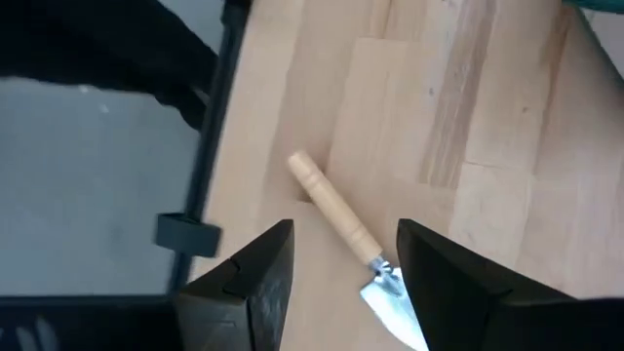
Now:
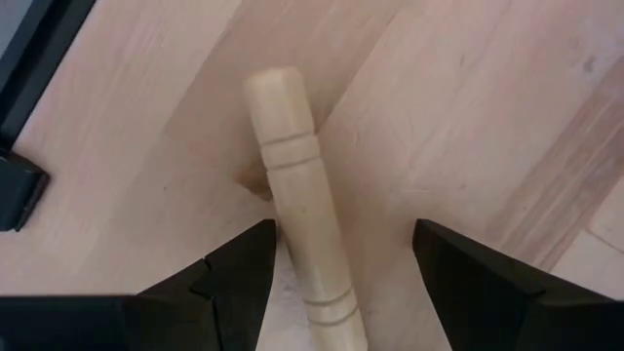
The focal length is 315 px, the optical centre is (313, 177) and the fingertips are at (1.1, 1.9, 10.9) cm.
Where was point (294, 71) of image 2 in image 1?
[302, 151]
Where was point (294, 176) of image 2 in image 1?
[317, 190]
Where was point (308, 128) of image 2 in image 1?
[315, 170]
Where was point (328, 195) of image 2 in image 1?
[336, 194]
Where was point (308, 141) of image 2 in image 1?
[317, 175]
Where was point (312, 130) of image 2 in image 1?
[318, 170]
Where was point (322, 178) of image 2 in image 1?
[329, 186]
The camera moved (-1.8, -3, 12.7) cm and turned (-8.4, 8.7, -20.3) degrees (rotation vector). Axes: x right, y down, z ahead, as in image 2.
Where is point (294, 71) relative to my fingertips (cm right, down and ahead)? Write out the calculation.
Same point in image 1: (302, 151)
Lens distortion: small, but the shift is too small to rely on once the turn is undone
Depth ≈ 9.9 cm
Right of the camera = (x − centre x) × depth ÷ focal length = (294 − 313) × 9.9 ÷ 315 = -0.6 cm
Down from the camera = (y − centre y) × depth ÷ focal length = (71 − 177) × 9.9 ÷ 315 = -3.3 cm
From the fingertips = (right, down, depth) − fingertips = (-0.6, -3.3, 9.9) − (1.1, 1.9, 10.9) = (-1.7, -5.2, -1.0) cm
If I closed now, would that point be between the fingertips? no
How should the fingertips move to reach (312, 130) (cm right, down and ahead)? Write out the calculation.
Same point in image 1: (318, 170)
Lens distortion: small, but the shift is too small to rely on once the turn is undone
Depth ≈ 10.1 cm
Right of the camera = (x − centre x) × depth ÷ focal length = (312 − 313) × 10.1 ÷ 315 = 0.0 cm
Down from the camera = (y − centre y) × depth ÷ focal length = (130 − 177) × 10.1 ÷ 315 = -1.5 cm
From the fingertips = (right, down, depth) − fingertips = (0.0, -1.5, 10.1) − (1.1, 1.9, 10.9) = (-1.1, -3.4, -0.8) cm
If I closed now, would that point be between the fingertips? no
